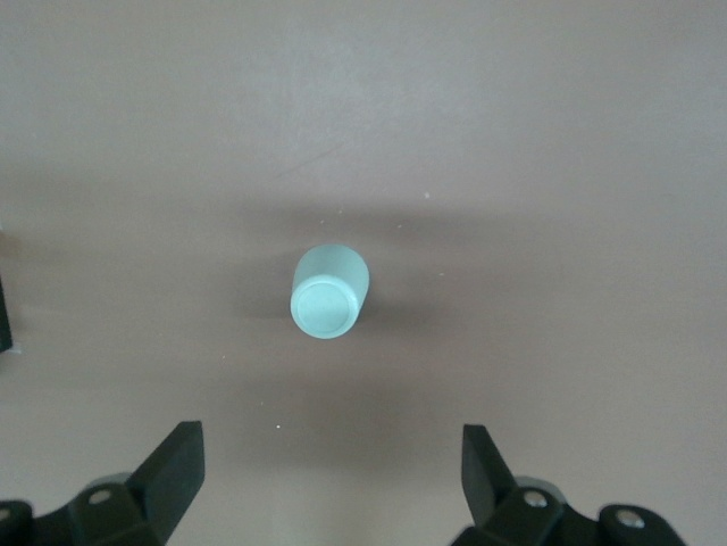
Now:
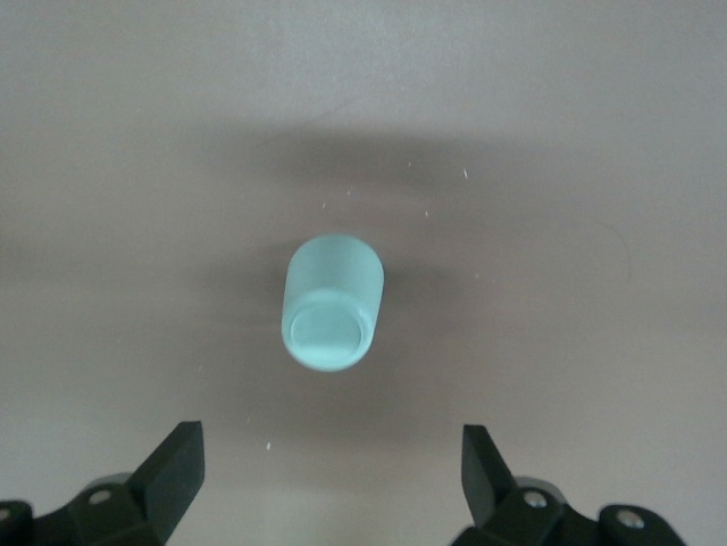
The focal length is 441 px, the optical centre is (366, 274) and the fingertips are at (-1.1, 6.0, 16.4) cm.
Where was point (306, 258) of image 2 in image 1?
[309, 257]
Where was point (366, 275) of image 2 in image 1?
[355, 271]
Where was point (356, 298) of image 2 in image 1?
[346, 283]
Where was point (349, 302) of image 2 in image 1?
[341, 284]
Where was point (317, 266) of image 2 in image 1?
[318, 261]
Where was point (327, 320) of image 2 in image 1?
[324, 297]
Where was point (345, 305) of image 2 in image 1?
[338, 286]
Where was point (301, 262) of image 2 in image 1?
[306, 260]
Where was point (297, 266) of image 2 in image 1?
[302, 266]
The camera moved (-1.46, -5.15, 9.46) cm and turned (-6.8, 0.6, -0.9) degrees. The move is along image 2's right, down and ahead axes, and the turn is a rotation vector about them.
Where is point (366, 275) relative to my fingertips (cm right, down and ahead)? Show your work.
In image 1: (355, 271)
Lens distortion: small
With the camera's turn undone = (355, 271) rotated by (6.8, -0.6, 0.9) degrees = (351, 218)
Shift in y = 218 - 275 = -57 px
Pixels from centre = 218 - 274 = -56 px
Depth = (focal length · move down - pixels from centre · move ahead) / shift = (441 · (-5.15) - (-56) · 9.46) / (-57) = (-2271.15 - (-529.76)) / (-57) = -1741.39 / (-57) = 30.6 cm
Right of the camera = (x - centre x) · depth / focal length = (366 - 366) · 30.6 / 441 = 0.0 cm
Down from the camera = (y - centre y) · depth / focal length = (275 - 274) · 30.6 / 441 = 0.1 cm
From the fingertips = (right, down, depth) - fingertips = (0.0, 0.1, 30.6) - (-1.1, 6.0, 16.4) = (1.1, -5.9, 14.2) cm
Between the fingers? no
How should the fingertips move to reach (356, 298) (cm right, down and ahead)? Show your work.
In image 1: (346, 283)
Lens distortion: small
With the camera's turn undone = (346, 283) rotated by (6.8, -0.6, 0.9) degrees = (342, 230)
Shift in y = 230 - 298 = -68 px
Pixels from centre = 230 - 274 = -44 px
Depth = (focal length · move down - pixels from centre · move ahead) / shift = (441 · (-5.15) - (-44) · 9.46) / (-68) = (-2271.15 - (-416.24)) / (-68) = -1854.91 / (-68) = 27.3 cm
Right of the camera = (x - centre x) · depth / focal length = (356 - 366) · 27.3 / 441 = -0.6 cm
Down from the camera = (y - centre y) · depth / focal length = (298 - 274) · 27.3 / 441 = 1.5 cm
From the fingertips = (right, down, depth) - fingertips = (-0.6, 1.5, 27.3) - (-1.1, 6.0, 16.4) = (0.5, -4.5, 10.9) cm
Between the fingers? no
